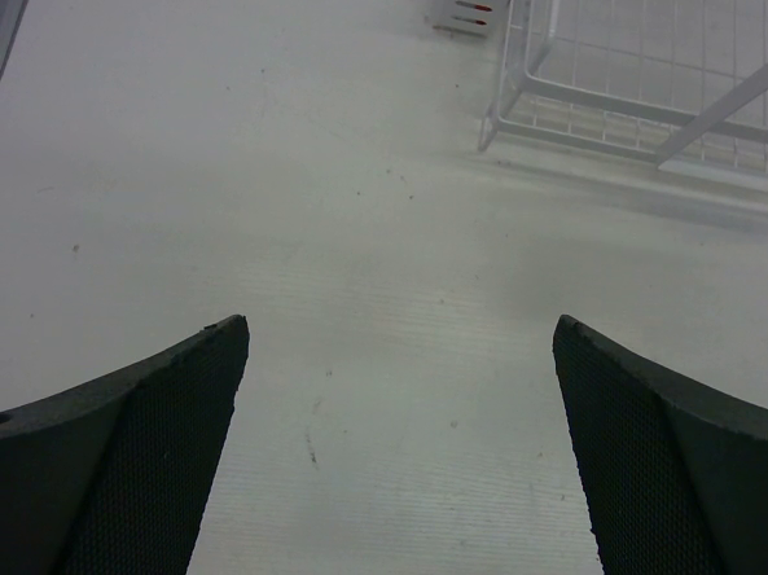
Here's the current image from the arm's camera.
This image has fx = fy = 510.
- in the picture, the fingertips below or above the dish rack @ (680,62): below
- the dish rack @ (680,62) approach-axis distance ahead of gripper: 0.34 m
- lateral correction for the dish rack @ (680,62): right
